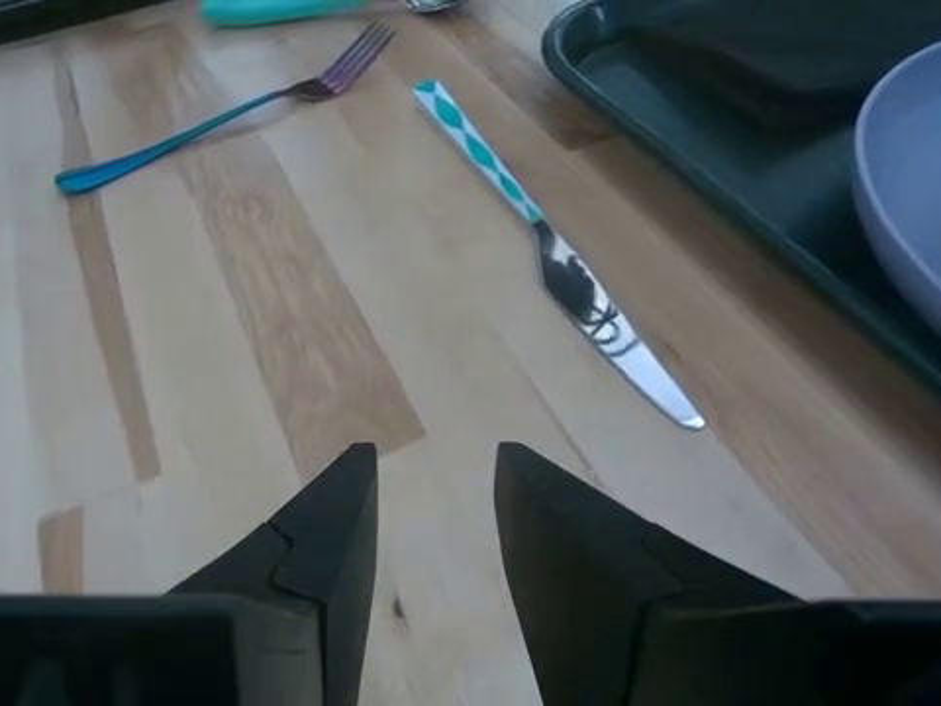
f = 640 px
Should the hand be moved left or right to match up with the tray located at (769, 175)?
Right, no doubt.
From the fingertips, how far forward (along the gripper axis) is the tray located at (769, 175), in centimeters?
Around 19.9 cm to go.
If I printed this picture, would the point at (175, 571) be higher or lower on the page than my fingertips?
The point at (175, 571) is lower in the picture.
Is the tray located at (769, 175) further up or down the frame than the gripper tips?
The tray located at (769, 175) is further up in the frame.
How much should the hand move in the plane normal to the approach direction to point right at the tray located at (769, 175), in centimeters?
Aligning the claw with the tray located at (769, 175) in the gripper's frame takes 16.5 cm to the right and 3.3 cm up.
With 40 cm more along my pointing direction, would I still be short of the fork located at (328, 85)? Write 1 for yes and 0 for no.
0
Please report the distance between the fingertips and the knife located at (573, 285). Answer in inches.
About 6.6 in from the knife located at (573, 285).
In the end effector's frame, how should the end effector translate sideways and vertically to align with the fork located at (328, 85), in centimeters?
Go 3.9 cm to the left and 7.4 cm up.
